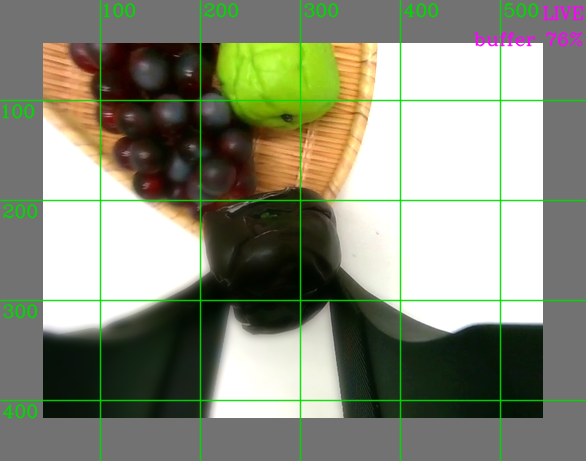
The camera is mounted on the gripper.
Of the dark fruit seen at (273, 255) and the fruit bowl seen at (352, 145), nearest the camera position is the dark fruit.
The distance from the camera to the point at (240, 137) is 16.8 centimeters.
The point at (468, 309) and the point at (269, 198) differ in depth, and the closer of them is the point at (269, 198).
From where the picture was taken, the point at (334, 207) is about 23.3 centimeters away.
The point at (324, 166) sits 20.4 centimeters from the camera.
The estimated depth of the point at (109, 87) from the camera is 15.5 centimeters.
